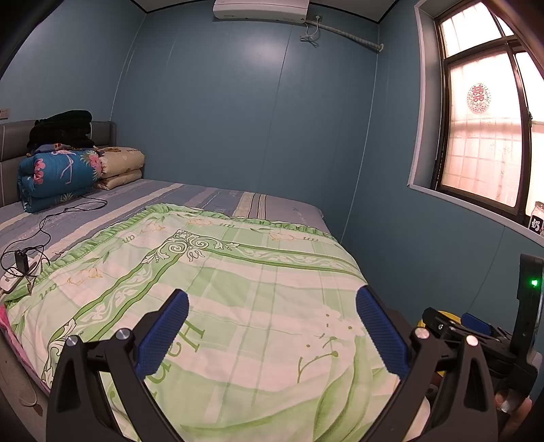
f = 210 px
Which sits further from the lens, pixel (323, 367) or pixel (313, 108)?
pixel (313, 108)
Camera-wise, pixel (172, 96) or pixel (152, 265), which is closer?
pixel (152, 265)
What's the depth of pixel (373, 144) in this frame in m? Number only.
1.47
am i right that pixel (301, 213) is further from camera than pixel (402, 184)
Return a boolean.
true
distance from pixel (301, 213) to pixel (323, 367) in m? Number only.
1.19
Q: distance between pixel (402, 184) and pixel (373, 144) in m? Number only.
0.61
